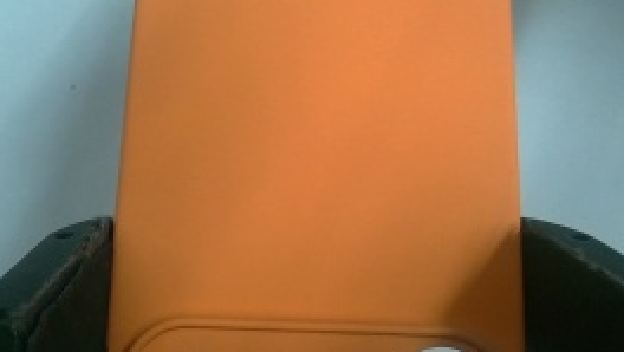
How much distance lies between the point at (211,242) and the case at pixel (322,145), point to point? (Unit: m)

0.024

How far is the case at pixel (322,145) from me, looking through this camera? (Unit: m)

0.086

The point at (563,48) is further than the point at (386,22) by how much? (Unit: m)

0.118

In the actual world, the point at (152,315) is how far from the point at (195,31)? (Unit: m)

0.048

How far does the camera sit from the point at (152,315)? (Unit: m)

0.077

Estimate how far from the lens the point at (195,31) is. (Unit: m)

0.089

